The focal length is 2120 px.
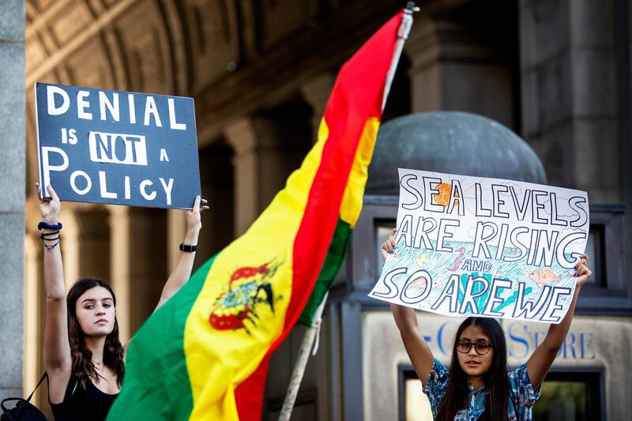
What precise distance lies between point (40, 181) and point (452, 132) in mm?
7820

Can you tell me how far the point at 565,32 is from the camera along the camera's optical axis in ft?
78.9

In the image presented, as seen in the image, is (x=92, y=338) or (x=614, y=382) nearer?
(x=92, y=338)

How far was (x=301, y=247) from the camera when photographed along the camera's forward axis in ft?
26.3

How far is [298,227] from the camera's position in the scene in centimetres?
811

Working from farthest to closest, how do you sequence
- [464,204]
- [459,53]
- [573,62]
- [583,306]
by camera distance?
[459,53] > [573,62] > [583,306] > [464,204]

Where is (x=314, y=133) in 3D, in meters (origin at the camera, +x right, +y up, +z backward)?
(-0.02, 1.30, -35.53)

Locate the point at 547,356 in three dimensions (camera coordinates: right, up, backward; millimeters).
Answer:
(925, -585, -8477)

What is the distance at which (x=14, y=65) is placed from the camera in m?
10.3

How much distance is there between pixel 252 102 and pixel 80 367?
30.6m

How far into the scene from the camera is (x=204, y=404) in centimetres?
782

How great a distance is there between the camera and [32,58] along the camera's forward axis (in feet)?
173

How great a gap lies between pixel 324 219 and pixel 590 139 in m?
15.9

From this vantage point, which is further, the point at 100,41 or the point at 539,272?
the point at 100,41

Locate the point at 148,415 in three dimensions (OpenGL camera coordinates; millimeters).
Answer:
(-643, -786, -8105)

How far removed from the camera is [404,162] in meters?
16.3

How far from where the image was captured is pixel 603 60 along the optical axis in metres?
23.8

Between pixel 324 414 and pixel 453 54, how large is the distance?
46.9ft

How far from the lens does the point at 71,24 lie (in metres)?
48.7

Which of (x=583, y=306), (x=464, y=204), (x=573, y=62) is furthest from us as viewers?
(x=573, y=62)

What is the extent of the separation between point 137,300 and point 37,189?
35725mm

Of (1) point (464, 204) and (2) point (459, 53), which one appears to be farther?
(2) point (459, 53)

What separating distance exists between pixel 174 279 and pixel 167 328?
4.25 ft
